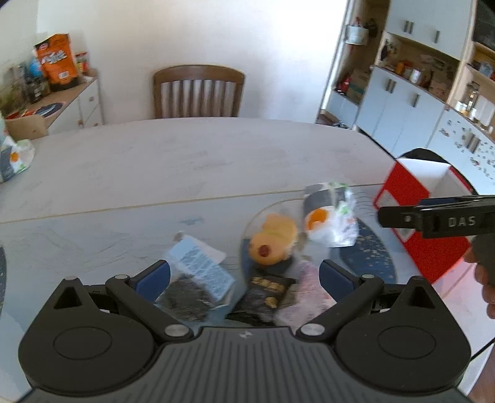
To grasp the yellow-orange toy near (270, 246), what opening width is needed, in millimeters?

46mm

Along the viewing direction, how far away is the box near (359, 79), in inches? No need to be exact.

87in

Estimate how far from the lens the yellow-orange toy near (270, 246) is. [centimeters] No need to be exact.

25cm

